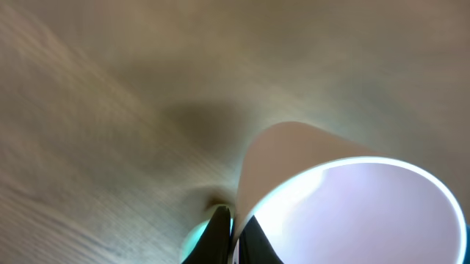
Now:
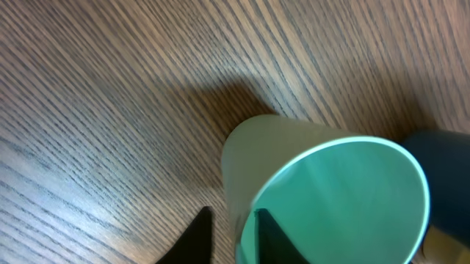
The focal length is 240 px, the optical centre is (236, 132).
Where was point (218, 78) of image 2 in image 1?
[191, 194]
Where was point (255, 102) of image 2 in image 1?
[213, 200]
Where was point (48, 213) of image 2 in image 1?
out of view
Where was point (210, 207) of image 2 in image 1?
on the gripper
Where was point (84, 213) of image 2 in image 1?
out of view
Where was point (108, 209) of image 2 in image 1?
out of view
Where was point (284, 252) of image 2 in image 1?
on the gripper
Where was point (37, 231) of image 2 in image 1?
out of view
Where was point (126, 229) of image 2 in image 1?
out of view
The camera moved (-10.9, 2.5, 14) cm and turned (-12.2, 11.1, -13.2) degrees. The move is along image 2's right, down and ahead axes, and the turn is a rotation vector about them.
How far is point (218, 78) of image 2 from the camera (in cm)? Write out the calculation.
Match in image 1: (191, 194)
Lens distortion: small
With the camera's turn undone = (191, 194) rotated by (12.2, -11.1, 13.2) degrees = (135, 126)
Parallax in x = 135 - 218 = -83 px
Pixels from centre = 135 - 236 = -101 px
Depth = (focal length * move right - pixels from centre * move ahead) / parallax = (240 * (-10.9) - (-101) * 14) / (-83) = (-2616 - (-1414)) / (-83) = -1202 / (-83) = 14.5 cm
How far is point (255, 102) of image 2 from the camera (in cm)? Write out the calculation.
Match in image 1: (213, 200)
Lens distortion: small
With the camera's turn undone = (213, 200) rotated by (12.2, -11.1, 13.2) degrees = (157, 137)
Parallax in x = 157 - 255 = -98 px
Pixels from centre = 157 - 236 = -79 px
Depth = (focal length * move right - pixels from centre * move ahead) / parallax = (240 * (-10.9) - (-79) * 14) / (-98) = (-2616 - (-1106)) / (-98) = -1510 / (-98) = 15.4 cm
